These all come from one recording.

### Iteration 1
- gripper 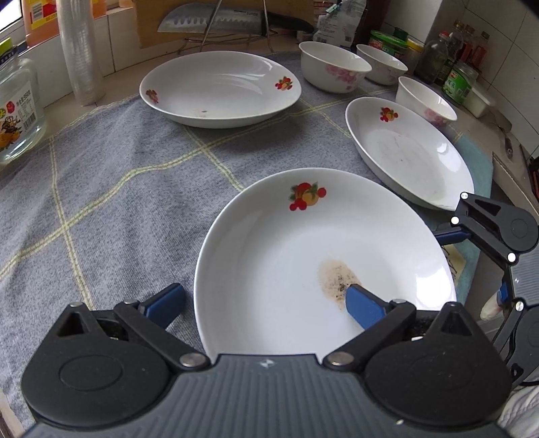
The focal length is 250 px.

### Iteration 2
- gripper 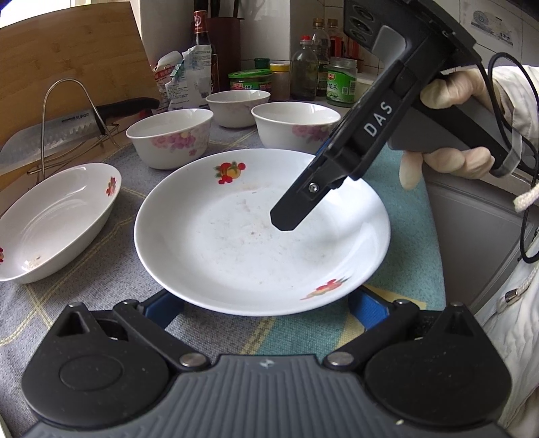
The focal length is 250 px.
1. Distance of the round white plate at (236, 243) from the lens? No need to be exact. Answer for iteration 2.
About 17 centimeters.
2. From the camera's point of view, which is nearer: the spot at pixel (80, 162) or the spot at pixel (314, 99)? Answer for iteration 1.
It looks like the spot at pixel (80, 162) is nearer.
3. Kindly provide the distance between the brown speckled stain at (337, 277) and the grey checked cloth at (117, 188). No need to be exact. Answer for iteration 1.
I'd say 18 centimeters.
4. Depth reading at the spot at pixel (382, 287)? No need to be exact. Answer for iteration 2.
About 16 centimeters.
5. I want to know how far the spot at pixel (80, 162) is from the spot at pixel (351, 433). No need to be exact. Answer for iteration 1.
approx 26 centimeters
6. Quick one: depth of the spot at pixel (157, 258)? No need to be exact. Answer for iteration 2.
Looks like 13 centimeters.
